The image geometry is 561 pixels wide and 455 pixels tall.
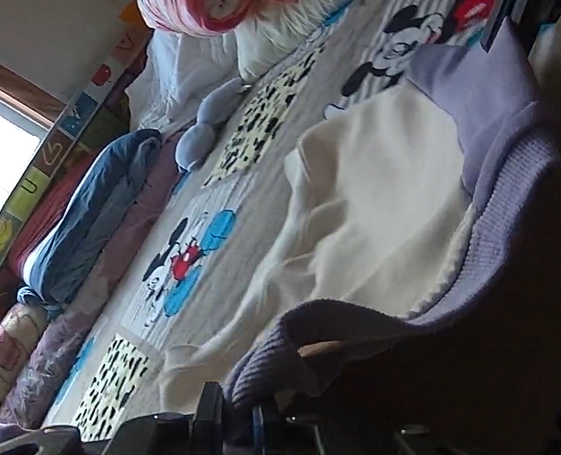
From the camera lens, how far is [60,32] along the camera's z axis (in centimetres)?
169.2

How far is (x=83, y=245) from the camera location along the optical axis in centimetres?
124.4

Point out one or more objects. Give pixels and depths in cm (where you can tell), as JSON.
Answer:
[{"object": "Mickey Mouse bedspread", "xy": [192, 249]}, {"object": "alphabet mat", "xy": [17, 222], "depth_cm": 154.1}]

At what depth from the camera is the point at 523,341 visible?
0.726 ft

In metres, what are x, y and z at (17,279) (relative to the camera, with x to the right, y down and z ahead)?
(-0.881, 0.163, 1.524)

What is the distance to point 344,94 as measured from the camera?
0.618 metres

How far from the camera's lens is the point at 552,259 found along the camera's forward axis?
0.769ft

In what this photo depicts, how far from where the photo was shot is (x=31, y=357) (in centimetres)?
117.2

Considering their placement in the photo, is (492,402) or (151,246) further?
(151,246)

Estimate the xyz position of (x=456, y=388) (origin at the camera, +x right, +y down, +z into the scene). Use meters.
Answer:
(0.090, 0.079, 0.234)

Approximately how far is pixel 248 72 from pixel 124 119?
2.633ft

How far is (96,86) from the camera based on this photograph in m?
1.702

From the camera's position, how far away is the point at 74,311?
3.900 feet

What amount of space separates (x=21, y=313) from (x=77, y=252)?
24.9 centimetres

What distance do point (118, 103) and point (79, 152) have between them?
233 mm

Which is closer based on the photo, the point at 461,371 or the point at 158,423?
the point at 158,423

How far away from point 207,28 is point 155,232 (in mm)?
482

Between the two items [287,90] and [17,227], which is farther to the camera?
[17,227]
